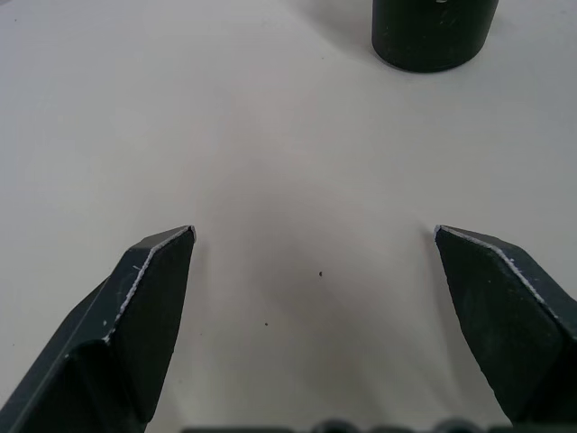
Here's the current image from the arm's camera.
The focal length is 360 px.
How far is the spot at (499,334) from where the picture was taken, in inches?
Somewhere near 2.8 in.
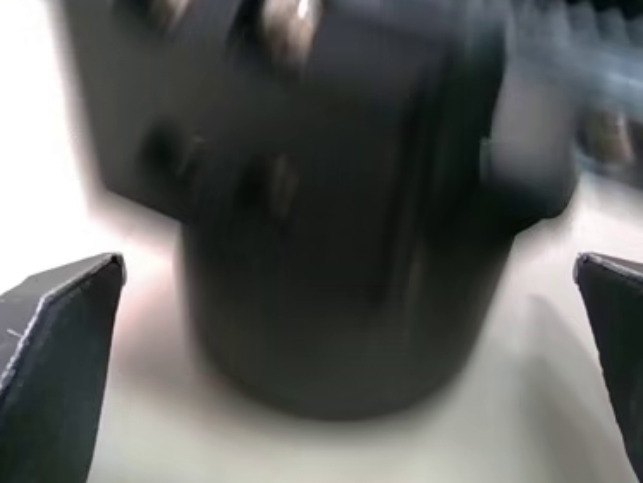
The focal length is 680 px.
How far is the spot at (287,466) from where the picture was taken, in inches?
Somewhere near 3.6 in.
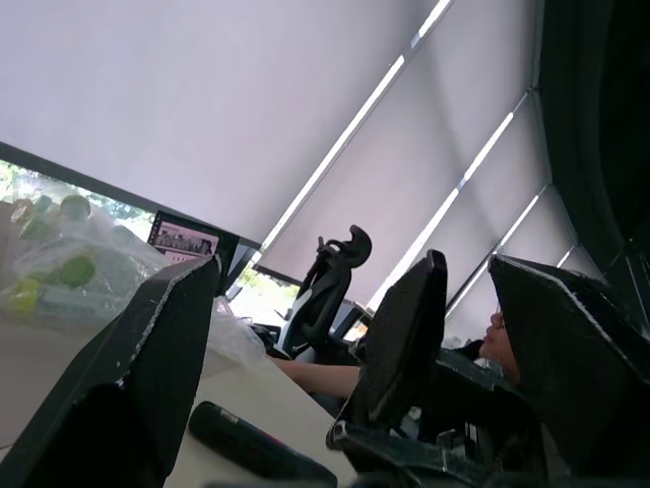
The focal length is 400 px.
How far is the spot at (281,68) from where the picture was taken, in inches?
Somewhere near 44.1 in.
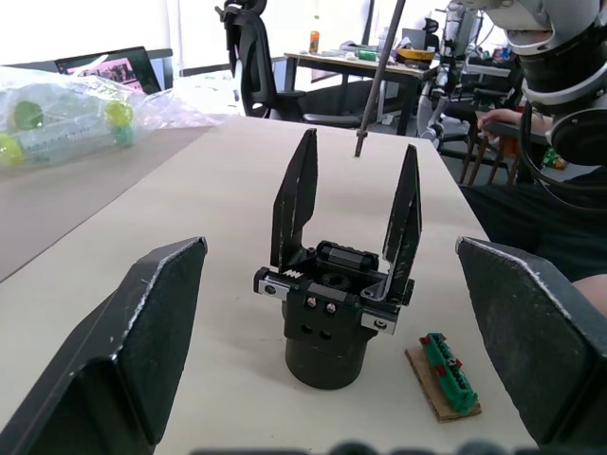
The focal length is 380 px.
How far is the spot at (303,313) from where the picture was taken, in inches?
Somewhere near 7.2 in.
